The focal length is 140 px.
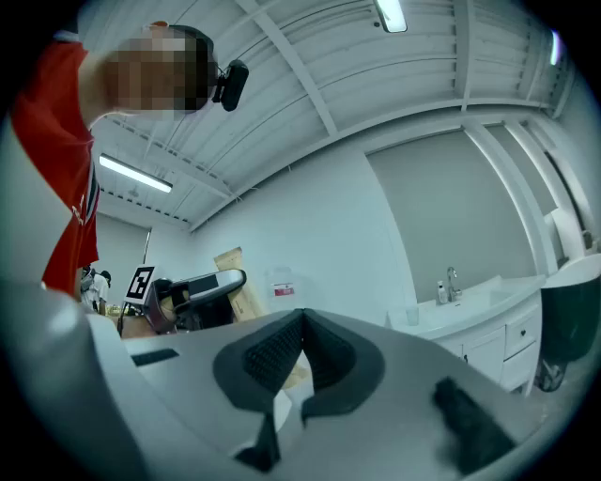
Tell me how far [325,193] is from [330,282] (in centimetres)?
91.9

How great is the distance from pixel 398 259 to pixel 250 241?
1.75 m

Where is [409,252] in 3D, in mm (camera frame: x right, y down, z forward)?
(963, 115, 1084)

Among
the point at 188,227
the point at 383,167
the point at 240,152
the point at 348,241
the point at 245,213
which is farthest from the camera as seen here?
the point at 188,227

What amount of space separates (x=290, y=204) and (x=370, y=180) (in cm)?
93.8

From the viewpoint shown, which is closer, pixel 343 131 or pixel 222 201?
pixel 343 131

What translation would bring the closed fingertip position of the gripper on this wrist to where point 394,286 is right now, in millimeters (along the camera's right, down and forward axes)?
(739, 314, 864)

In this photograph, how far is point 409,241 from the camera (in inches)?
43.47

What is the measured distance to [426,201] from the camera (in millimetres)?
1097

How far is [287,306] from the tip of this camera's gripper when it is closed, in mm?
1197

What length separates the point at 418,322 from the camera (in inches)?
25.09

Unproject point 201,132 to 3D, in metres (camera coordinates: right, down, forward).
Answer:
(-1.210, -1.287, 1.262)

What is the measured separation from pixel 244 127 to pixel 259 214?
1144 mm

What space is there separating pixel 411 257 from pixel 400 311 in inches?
18.90

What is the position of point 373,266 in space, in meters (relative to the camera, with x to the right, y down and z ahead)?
(0.593, 0.224, 1.093)

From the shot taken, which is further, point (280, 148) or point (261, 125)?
point (280, 148)

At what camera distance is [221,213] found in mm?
2575

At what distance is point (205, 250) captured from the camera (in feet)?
8.48

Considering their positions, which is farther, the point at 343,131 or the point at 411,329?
the point at 343,131

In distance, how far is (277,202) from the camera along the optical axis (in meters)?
1.83

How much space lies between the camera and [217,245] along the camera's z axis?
2361 millimetres

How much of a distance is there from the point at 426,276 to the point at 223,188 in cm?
285.7

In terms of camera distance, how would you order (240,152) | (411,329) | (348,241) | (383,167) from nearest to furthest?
(411,329)
(348,241)
(383,167)
(240,152)

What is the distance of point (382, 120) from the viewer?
1216 millimetres

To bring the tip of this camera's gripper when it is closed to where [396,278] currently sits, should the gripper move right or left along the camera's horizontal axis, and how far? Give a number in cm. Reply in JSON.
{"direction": "right", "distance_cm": 75.5}

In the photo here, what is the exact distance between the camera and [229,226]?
228.8cm

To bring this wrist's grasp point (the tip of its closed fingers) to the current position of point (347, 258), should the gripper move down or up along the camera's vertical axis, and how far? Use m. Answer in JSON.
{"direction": "down", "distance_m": 0.119}
